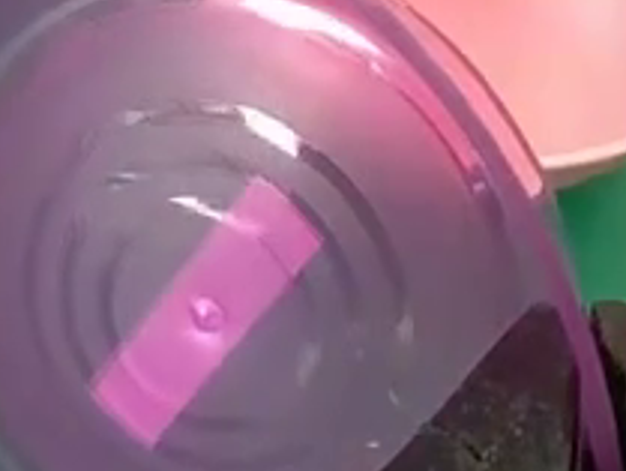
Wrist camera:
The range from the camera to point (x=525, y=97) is 29 centimeters.
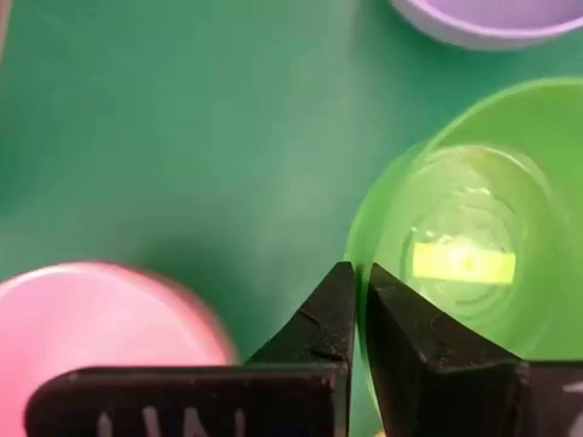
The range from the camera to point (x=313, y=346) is 6 centimeters.
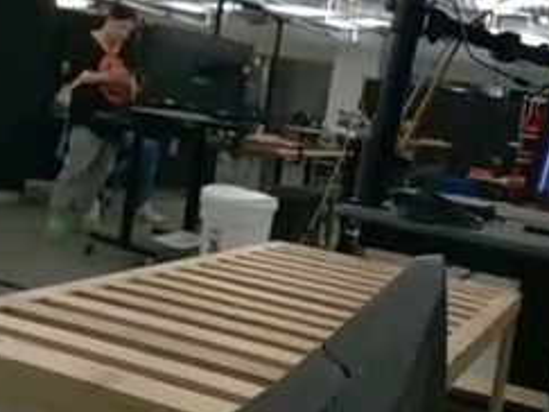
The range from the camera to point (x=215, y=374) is 38 centimeters.
